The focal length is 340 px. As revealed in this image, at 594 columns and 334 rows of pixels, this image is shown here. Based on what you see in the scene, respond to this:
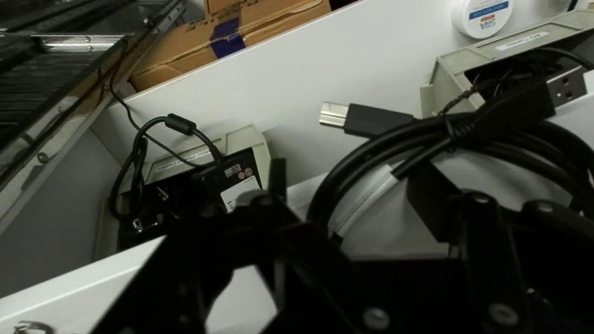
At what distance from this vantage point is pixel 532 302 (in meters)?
0.078

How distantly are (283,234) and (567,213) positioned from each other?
0.308ft

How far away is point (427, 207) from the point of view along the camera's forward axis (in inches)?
5.75

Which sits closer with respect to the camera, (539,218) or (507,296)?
(507,296)

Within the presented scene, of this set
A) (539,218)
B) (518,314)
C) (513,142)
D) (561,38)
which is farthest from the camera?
(561,38)

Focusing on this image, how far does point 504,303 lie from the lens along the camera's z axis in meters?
0.069

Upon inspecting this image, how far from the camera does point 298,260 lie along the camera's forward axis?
0.086m

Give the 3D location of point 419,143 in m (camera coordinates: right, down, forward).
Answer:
(0.054, -0.011, 0.153)

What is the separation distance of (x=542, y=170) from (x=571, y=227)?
0.179 ft

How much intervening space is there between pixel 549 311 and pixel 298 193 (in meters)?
0.118

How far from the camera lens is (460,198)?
0.407 ft

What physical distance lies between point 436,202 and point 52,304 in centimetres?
17.9

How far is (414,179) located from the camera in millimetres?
160

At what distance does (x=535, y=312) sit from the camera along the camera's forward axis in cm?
7.6

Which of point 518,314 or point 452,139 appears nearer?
point 518,314

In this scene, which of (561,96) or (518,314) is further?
(561,96)

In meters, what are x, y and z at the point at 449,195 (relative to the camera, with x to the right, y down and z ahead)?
(0.057, 0.010, 0.129)

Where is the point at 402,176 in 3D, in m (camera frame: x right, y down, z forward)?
(0.048, 0.003, 0.156)

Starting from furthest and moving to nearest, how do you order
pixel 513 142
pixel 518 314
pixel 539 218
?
pixel 513 142 → pixel 539 218 → pixel 518 314

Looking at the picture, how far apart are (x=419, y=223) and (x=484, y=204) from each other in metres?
0.068

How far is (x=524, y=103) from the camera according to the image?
0.139 m

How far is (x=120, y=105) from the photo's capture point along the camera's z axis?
1.502ft

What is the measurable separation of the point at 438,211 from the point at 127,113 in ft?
1.453
